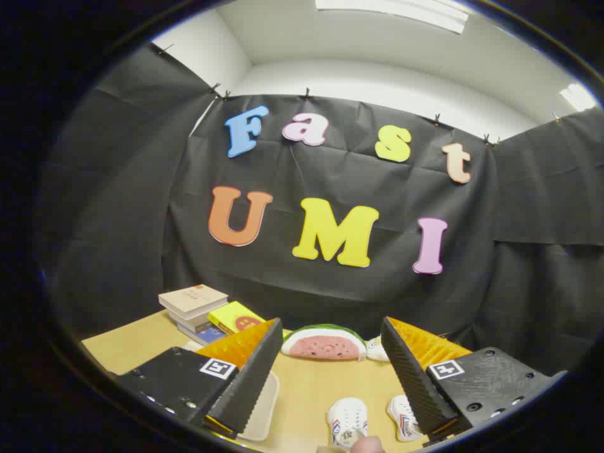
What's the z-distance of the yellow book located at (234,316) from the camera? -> 64.7 cm.
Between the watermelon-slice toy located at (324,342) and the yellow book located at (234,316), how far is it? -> 33.5 cm.
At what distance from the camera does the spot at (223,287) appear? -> 93.0 cm.
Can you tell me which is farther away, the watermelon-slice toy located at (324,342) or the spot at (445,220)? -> The spot at (445,220).
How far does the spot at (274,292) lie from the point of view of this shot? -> 89.6 cm.
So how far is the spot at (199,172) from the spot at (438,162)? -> 131.3 cm.
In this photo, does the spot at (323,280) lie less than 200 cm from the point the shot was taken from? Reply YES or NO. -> YES.
